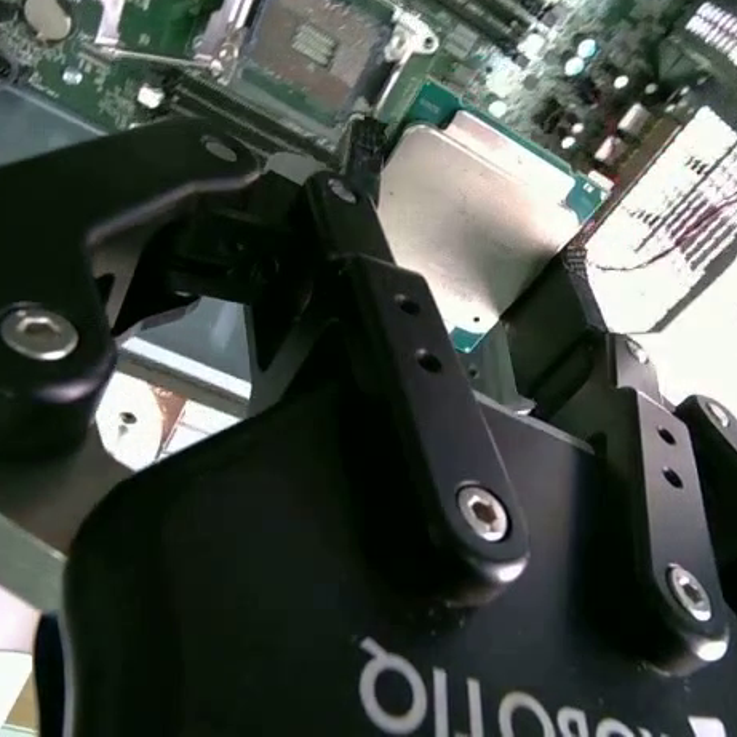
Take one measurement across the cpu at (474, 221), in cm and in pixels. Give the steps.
Actual size ~ 4.5 cm
Edge pixels: (395, 150), (535, 275)
Size in pixels = sqrt((535 - 395)**2 + (275 - 150)**2) = 188 px
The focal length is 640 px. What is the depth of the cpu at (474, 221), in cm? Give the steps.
Distance from the camera = focal length * actual size / size in pixels = 640 * 4.5 / 188 = 15.3 cm
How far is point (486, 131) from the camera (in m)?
0.142
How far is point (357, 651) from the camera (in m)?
0.059
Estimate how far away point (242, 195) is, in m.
0.108
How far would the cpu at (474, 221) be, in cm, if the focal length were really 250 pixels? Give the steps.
Distance from the camera = focal length * actual size / size in pixels = 250 * 4.5 / 188 = 6.0 cm
